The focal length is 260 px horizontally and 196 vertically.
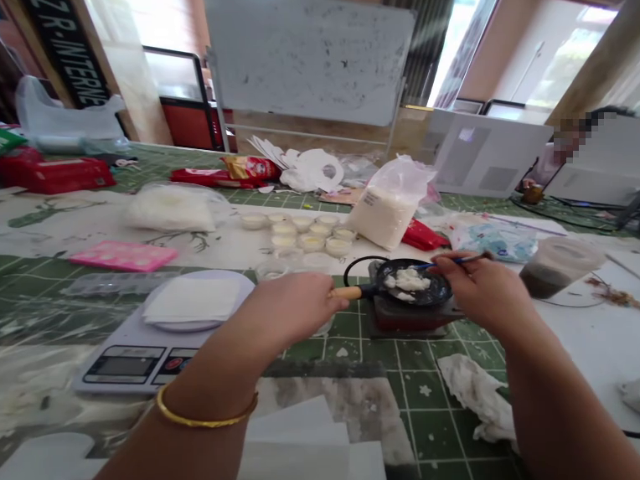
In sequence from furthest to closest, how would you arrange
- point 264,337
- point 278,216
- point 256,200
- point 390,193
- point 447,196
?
point 447,196
point 256,200
point 278,216
point 390,193
point 264,337

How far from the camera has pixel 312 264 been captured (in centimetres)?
48.4

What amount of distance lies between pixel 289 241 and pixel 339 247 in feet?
0.32

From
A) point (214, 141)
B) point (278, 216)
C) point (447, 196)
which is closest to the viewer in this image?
point (278, 216)

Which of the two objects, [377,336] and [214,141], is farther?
[214,141]

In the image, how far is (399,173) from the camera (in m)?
0.48

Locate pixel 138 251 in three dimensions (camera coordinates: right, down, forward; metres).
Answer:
(-0.304, 0.025, 0.508)

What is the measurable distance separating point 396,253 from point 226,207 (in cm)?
41.4

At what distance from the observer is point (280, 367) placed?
0.33m

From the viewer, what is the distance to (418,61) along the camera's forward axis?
190.6 centimetres

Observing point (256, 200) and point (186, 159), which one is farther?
point (186, 159)

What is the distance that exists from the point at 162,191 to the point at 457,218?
676 millimetres

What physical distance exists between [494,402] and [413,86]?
2.69 m

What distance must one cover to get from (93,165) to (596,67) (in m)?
2.91

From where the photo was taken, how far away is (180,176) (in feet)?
2.63

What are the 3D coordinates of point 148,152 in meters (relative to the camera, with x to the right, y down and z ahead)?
(-0.616, -0.429, 1.068)

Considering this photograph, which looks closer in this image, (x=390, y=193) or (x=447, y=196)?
(x=390, y=193)

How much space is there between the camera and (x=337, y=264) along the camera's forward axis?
507 millimetres

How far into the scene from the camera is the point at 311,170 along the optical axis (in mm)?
887

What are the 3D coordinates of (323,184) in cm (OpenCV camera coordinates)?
(1.5, -23.8, 85.1)

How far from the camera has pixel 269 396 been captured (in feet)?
0.98

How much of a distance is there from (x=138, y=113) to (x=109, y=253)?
105.70 inches

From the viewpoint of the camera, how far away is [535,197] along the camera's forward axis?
0.89 m
